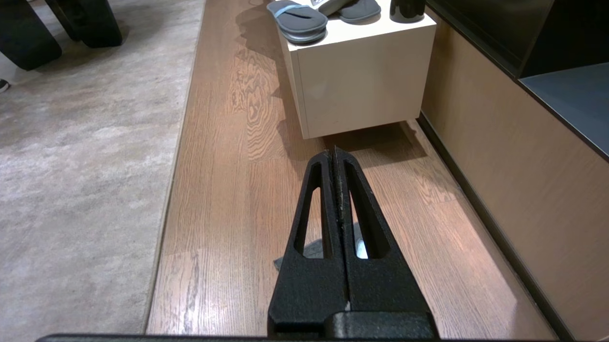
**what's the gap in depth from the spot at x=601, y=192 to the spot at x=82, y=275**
0.347 metres

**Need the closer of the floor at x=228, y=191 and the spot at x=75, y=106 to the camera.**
The floor at x=228, y=191

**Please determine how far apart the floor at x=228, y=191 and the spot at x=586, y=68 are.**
0.964 metres

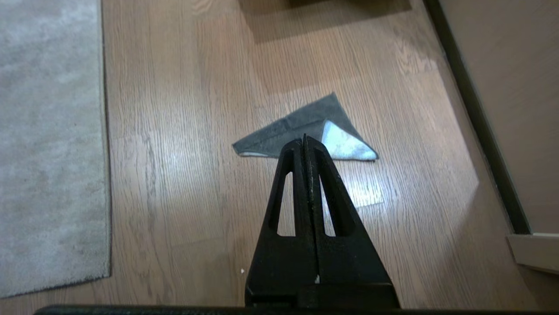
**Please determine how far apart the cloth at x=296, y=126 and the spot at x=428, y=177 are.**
0.333 metres

